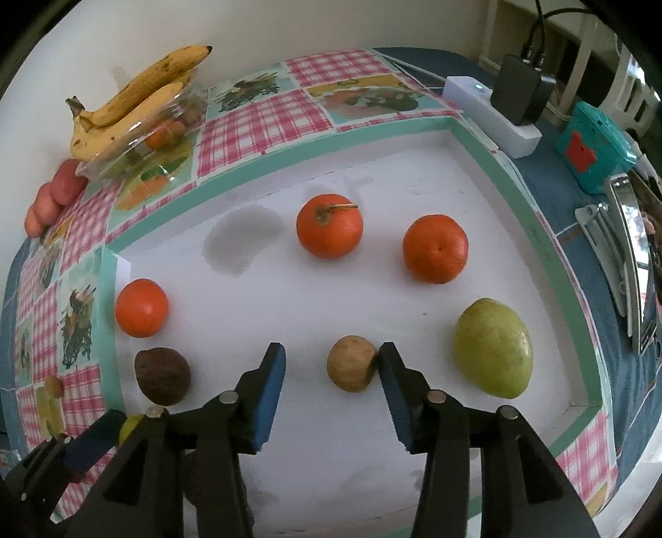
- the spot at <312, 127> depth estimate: 18 cm
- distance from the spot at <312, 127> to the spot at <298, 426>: 22 cm
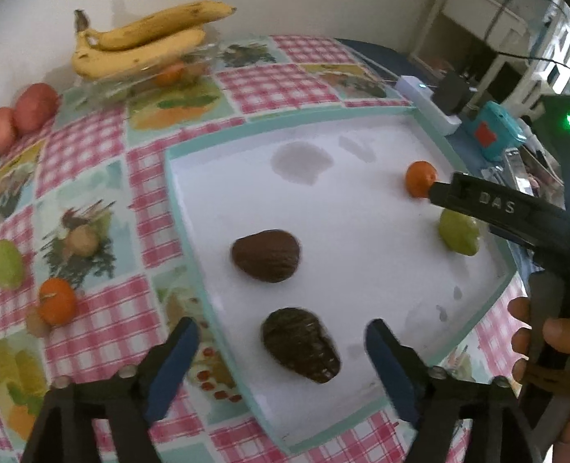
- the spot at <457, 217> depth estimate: 19 cm
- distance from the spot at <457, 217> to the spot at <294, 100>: 21 cm
